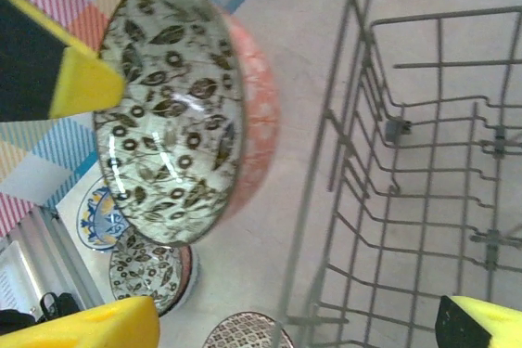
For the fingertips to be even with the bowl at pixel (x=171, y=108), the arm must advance fourteen centimetres.
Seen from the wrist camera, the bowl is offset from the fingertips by seven centimetres to the left.
